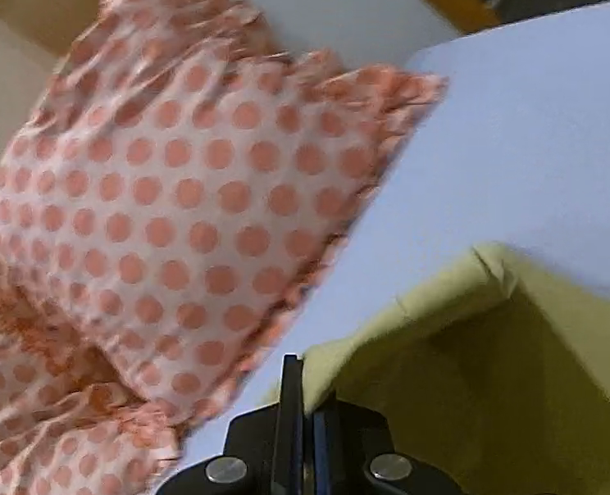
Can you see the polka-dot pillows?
Yep.
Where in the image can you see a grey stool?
I can't tell, because I don't see any grey stool.
